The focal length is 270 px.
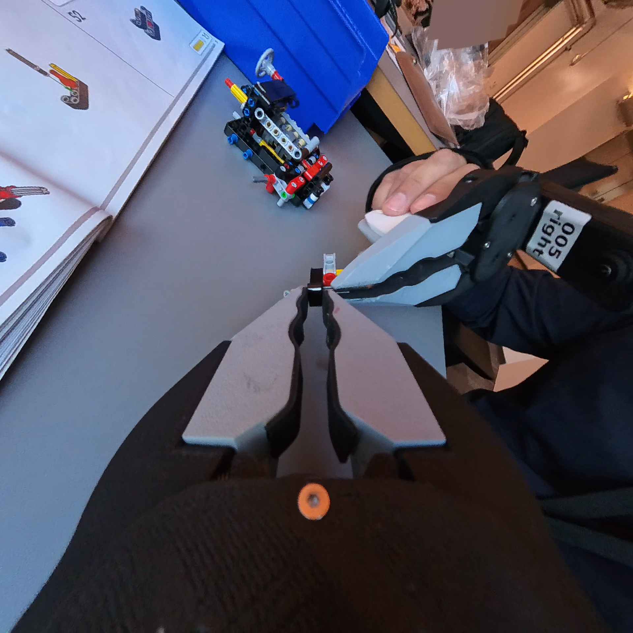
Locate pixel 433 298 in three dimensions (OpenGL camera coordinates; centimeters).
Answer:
(8.6, 1.3, -19.5)

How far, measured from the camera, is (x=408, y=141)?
0.479 metres

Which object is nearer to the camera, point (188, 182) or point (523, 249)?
point (188, 182)

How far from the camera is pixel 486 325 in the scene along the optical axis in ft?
1.400

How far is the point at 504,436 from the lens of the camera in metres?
0.310

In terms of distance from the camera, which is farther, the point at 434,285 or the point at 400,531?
the point at 434,285

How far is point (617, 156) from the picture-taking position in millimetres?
4059

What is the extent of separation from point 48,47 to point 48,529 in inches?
9.49

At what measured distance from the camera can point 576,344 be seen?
32.5 cm

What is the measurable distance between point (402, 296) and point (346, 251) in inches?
5.08

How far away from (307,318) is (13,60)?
213 millimetres

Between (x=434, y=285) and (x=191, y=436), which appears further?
(x=434, y=285)

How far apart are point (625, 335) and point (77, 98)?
0.504 metres

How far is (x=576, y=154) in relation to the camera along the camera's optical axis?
4251 millimetres

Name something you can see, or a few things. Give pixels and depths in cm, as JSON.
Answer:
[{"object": "grey table", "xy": [171, 274], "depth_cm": 15.3}, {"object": "blue bin", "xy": [308, 51], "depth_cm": 24.8}, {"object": "open instruction booklet", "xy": [85, 136], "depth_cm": 14.6}, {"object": "partly built brick model", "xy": [277, 143], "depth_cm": 23.8}, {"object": "small assembly", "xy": [329, 270], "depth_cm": 16.9}]

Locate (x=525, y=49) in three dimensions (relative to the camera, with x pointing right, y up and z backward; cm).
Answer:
(364.0, 463.8, -462.1)

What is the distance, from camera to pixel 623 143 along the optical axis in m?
3.987

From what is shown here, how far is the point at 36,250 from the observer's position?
10.6 centimetres
